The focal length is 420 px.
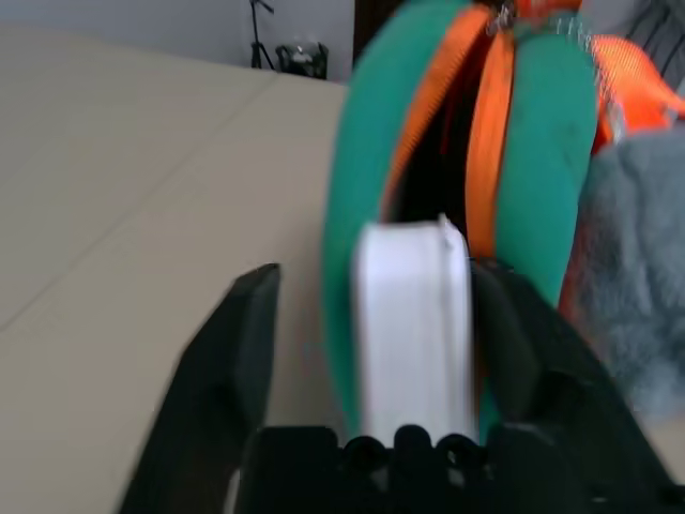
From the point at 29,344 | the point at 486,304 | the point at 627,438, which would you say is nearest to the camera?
the point at 627,438

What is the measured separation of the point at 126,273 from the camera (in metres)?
0.357

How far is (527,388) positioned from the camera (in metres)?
0.075

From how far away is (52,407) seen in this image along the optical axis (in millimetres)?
271

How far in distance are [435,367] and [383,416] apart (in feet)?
0.058

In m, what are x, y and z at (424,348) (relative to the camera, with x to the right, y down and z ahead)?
(0.021, 0.023, 0.106)

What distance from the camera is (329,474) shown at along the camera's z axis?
0.057m

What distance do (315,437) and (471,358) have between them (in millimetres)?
57

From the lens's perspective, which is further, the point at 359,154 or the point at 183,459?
the point at 359,154

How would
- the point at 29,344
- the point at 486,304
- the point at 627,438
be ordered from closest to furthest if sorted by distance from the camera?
the point at 627,438
the point at 486,304
the point at 29,344

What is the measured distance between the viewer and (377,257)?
0.107m

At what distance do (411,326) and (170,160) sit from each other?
452mm

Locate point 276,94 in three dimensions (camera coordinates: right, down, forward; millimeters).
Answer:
(-98, -245, 628)

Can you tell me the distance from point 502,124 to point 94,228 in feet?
1.273

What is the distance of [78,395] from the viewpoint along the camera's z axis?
278mm

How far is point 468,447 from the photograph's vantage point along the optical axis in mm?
64

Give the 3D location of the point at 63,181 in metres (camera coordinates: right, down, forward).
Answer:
(-0.293, -0.082, 0.440)

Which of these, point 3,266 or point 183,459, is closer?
point 183,459

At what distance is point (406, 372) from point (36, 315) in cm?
32.7

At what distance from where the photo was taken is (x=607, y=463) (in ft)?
0.202

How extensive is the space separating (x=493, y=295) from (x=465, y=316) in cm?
1.4

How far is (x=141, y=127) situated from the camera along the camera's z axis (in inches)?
20.83

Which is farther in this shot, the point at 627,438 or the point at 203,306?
the point at 203,306
